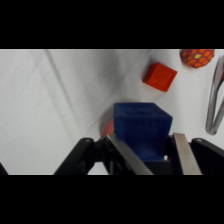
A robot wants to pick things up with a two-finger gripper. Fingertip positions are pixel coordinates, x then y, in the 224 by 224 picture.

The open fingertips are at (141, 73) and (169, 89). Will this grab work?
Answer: Yes

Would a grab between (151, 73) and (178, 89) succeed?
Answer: No

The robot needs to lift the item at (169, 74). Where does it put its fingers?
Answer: [[142, 73], [172, 82]]

